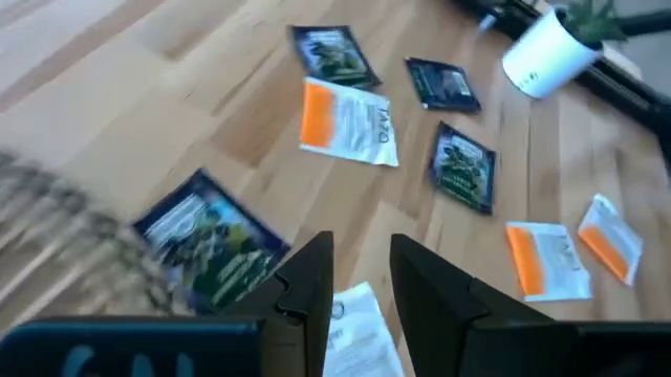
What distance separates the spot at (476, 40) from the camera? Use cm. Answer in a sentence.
In this image, the depth of the spot at (476, 40) is roughly 42.9 centimetres.
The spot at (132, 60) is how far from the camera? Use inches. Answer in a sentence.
The range from the camera to the spot at (132, 60) is 9.1 inches.
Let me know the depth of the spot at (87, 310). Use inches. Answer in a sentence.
Measured from the camera, the spot at (87, 310) is 6.2 inches away.
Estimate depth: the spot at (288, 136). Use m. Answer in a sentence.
The spot at (288, 136) lies at roughly 0.251 metres from the camera.
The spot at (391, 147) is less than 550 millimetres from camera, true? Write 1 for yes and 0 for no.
1
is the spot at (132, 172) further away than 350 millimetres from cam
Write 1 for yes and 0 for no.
0
